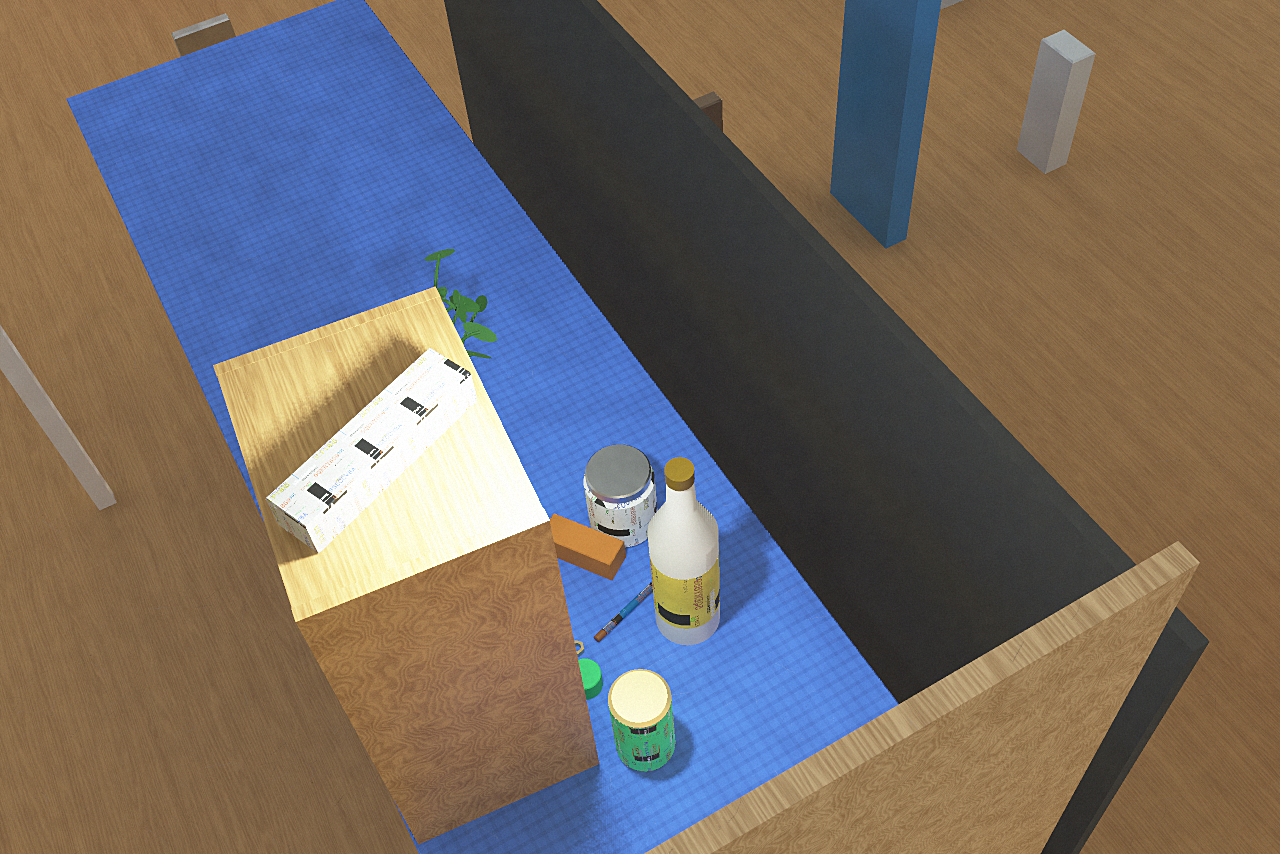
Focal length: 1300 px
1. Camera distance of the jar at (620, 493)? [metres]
around 1.52 meters
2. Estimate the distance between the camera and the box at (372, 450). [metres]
around 1.05 meters
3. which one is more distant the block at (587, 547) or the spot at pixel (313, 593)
the block at (587, 547)
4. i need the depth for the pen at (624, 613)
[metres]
around 1.54 meters
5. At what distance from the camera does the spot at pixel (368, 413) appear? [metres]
around 1.07 meters
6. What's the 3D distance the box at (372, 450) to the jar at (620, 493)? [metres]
around 0.51 meters
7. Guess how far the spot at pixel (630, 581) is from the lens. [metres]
around 1.57 meters
